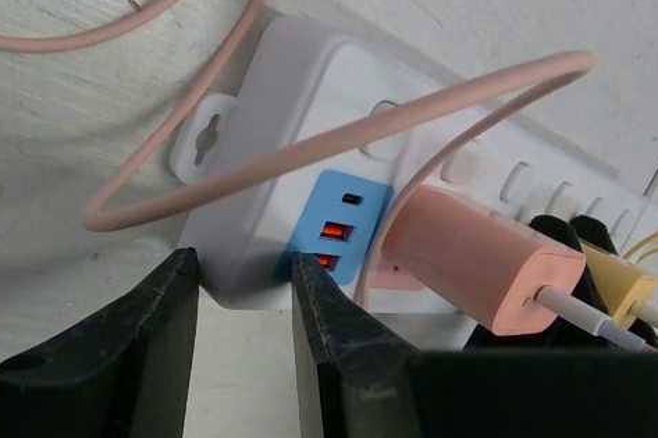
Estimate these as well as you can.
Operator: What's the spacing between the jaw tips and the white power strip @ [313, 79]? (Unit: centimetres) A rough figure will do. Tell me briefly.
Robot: 5 centimetres from the fingertips.
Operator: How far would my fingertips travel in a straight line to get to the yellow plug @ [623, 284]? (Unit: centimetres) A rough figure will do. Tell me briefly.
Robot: Close to 15 centimetres.
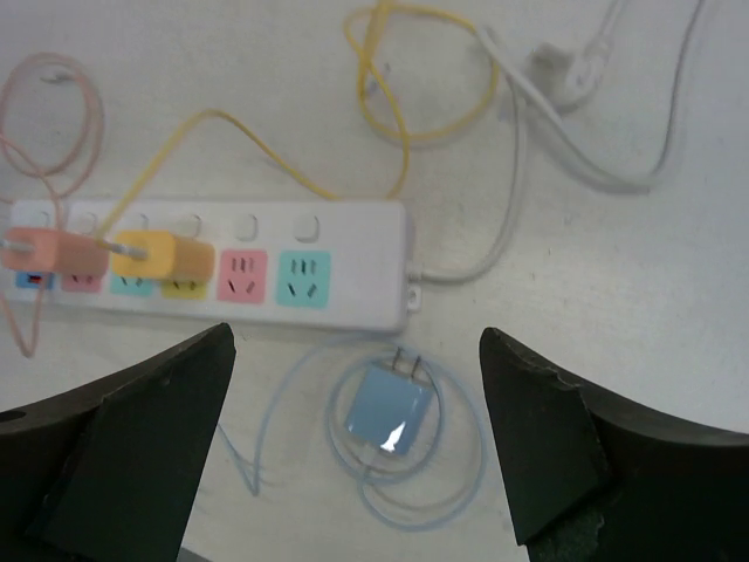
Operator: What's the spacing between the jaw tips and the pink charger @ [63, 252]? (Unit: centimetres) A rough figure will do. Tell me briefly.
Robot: 23 centimetres from the fingertips.
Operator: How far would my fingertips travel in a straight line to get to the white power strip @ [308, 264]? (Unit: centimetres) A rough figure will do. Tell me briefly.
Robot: Close to 14 centimetres.
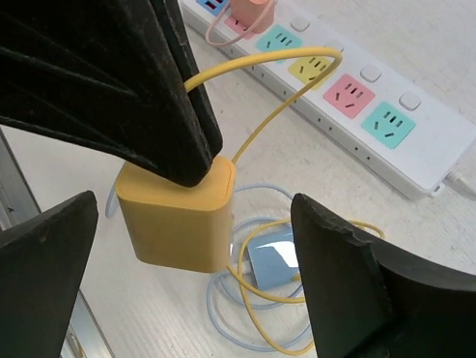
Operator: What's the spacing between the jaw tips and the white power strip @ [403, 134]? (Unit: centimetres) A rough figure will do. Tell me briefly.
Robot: 24 centimetres from the fingertips.
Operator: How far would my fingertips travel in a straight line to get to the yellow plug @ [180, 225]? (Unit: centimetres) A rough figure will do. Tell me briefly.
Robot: Close to 2 centimetres.
